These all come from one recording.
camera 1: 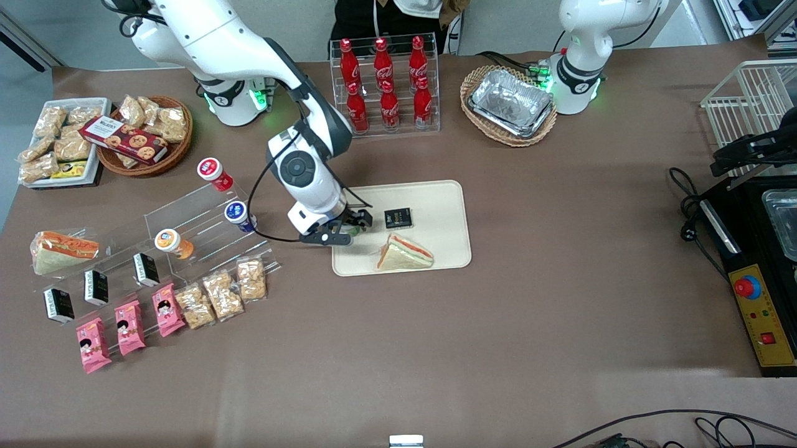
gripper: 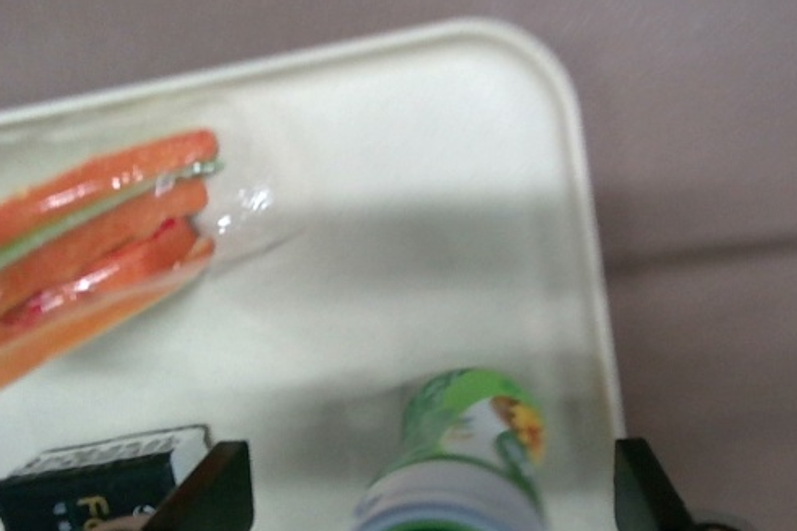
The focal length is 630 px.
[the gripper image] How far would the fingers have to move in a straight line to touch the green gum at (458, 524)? The green gum at (458, 524) is located 20 mm from the end effector's fingertips.
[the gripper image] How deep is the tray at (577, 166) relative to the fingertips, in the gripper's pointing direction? Measured along the approach axis, the fingertips are short of the tray at (577, 166) by 55 mm.
